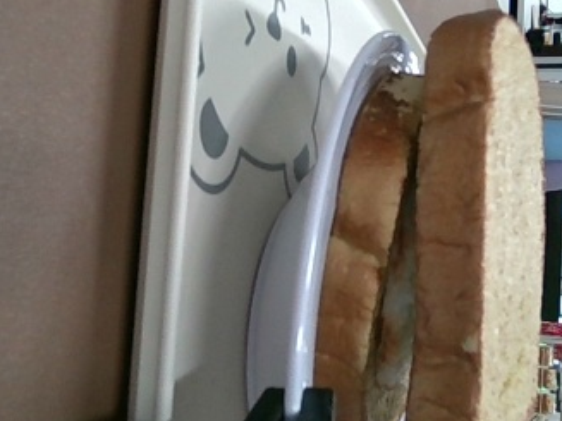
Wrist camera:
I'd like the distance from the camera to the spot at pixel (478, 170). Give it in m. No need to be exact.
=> Looks like 0.17 metres.
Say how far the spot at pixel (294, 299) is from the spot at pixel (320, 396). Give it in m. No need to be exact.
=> Looks like 0.02 metres.
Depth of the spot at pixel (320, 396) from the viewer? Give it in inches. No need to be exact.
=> Around 6 inches.
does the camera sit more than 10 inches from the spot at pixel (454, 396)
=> No
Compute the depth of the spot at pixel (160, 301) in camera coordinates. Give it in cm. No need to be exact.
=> Its depth is about 16 centimetres.
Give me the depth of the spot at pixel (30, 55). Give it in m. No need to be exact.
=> Maybe 0.13 metres.
